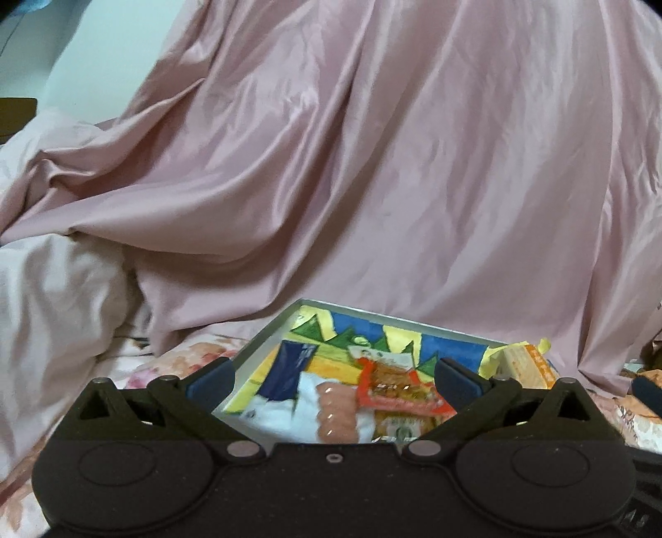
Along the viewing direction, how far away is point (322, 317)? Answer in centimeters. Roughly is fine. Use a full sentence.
The depth of point (322, 317) is 43 cm.
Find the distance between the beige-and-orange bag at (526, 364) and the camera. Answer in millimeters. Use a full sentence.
From where the picture was taken, the beige-and-orange bag at (526, 364) is about 284 mm away.
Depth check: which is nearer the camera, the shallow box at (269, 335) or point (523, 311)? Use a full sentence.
The shallow box at (269, 335) and point (523, 311) differ in depth, and the closer of them is the shallow box at (269, 335).
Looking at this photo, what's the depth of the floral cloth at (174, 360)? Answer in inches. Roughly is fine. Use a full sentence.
In camera coordinates, the floral cloth at (174, 360) has a depth of 11 in.
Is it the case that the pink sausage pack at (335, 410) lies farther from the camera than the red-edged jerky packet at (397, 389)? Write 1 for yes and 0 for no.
0
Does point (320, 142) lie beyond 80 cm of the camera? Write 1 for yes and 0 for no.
0
